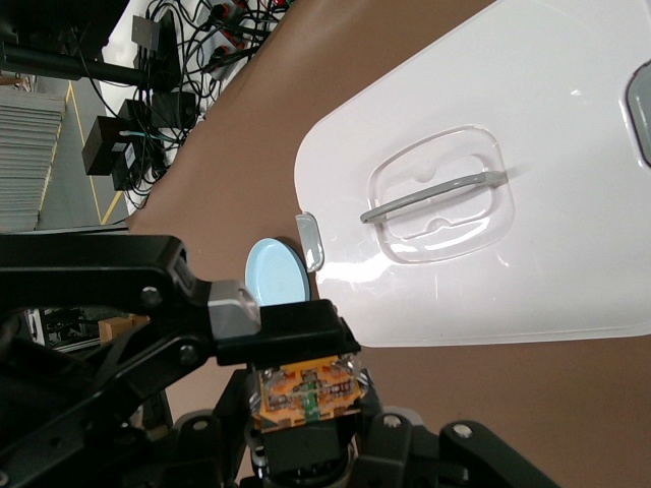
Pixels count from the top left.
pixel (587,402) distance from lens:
39.4cm
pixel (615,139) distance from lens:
23.2cm
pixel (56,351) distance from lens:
11.7cm
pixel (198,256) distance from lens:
97.9cm
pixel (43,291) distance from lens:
10.0cm
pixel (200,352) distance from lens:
11.6cm
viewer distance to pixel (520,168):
27.3cm
